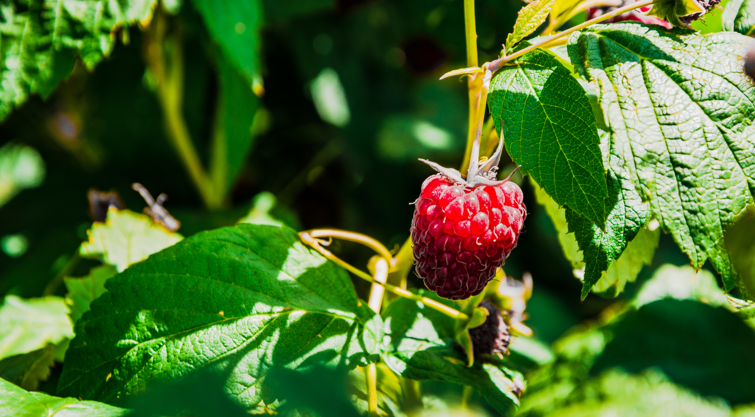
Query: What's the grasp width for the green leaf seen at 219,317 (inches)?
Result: That'd be about 1.1 in.
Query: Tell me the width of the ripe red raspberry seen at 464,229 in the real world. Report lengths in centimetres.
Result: roughly 1.7 cm
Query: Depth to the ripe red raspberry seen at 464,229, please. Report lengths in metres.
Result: The ripe red raspberry seen at 464,229 sits about 0.094 m away.
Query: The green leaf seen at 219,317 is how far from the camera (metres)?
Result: Roughly 0.101 m from the viewpoint.
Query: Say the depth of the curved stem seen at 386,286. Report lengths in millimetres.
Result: It's roughly 108 mm from the lens.
